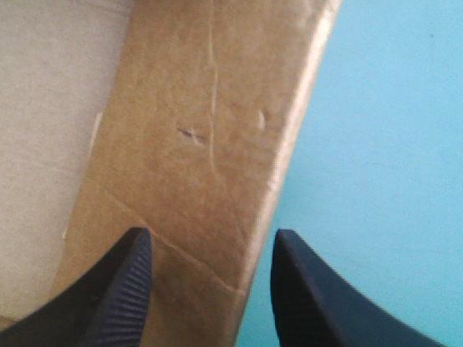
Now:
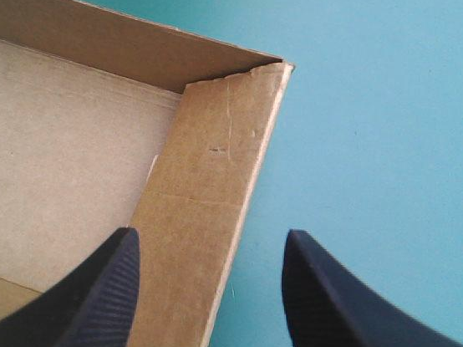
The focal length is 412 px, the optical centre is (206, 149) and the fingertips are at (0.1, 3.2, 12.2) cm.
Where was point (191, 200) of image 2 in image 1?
[148, 227]
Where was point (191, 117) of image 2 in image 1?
[148, 48]
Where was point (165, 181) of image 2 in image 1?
[113, 171]
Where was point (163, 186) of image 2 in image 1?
[109, 179]
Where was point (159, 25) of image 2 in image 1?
out of view
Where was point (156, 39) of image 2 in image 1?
out of view
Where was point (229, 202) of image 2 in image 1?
[213, 269]
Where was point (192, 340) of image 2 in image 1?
out of view
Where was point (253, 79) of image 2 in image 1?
out of view
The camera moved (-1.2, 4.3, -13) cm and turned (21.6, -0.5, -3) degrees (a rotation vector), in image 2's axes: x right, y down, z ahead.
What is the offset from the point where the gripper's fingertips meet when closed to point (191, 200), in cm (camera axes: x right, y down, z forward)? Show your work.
Match in image 1: (148, 227)
Lens distortion: small
With the camera's turn undone = (148, 227) rotated by (-21.6, 0.5, 3) degrees = (134, 405)
Shift in y = 405 − 200 = 205 px
Pixels from centre = 405 − 149 = 256 px
Depth = (focal length × move down − pixels from centre × move ahead) ÷ shift = (412 × 4.3 − 256 × (-13)) ÷ 205 = (1771.6 − (-3328)) ÷ 205 = 5099.6 ÷ 205 = 24.9 cm
Right of the camera = (x − centre x) × depth ÷ focal length = (191 − 206) × 24.9 ÷ 412 = -0.9 cm
Down from the camera = (y − centre y) × depth ÷ focal length = (200 − 149) × 24.9 ÷ 412 = 3.1 cm
From the fingertips = (right, down, depth) − fingertips = (-0.9, 3.1, 24.9) − (0.1, 3.2, 12.2) = (-1.0, -0.1, 12.7) cm
Would closing now pinch that exact spot? no
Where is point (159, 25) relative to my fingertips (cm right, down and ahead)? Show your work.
Match in image 1: out of view, so can't triangulate
Depth ≈ 25.1 cm
Right of the camera = (x − centre x) × depth ÷ focal length = (159 − 206) × 25.1 ÷ 412 = -2.9 cm
Down from the camera = (y − centre y) × depth ÷ focal length = (25 − 149) × 25.1 ÷ 412 = -7.6 cm
From the fingertips = (right, down, depth) − fingertips = (-2.9, -7.6, 25.1) − (0.1, 3.2, 12.2) = (-3.0, -10.8, 12.9) cm
Would closing now pinch that exact spot? no
